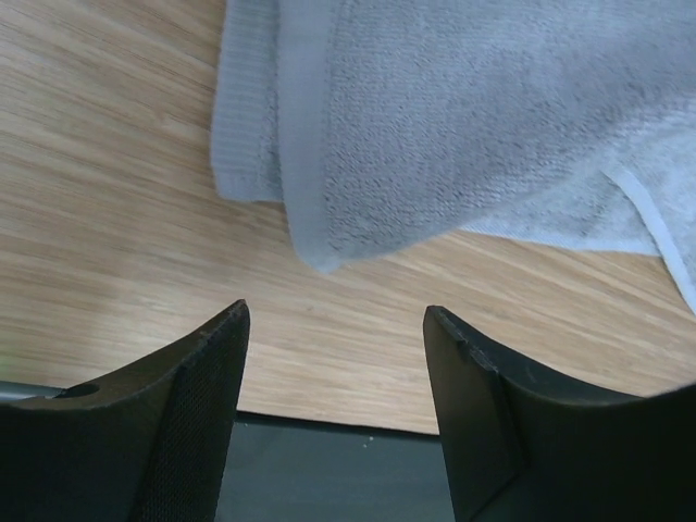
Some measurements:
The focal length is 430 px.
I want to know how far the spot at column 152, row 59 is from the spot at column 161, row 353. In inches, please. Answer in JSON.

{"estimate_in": 3.1}

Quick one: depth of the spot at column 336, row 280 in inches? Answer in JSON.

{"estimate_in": 6.8}

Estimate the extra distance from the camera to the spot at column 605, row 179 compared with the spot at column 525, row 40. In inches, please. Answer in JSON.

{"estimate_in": 1.8}

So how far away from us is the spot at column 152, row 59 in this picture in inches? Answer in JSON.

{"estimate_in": 4.5}

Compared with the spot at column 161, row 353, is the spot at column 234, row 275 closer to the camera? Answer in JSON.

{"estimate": false}

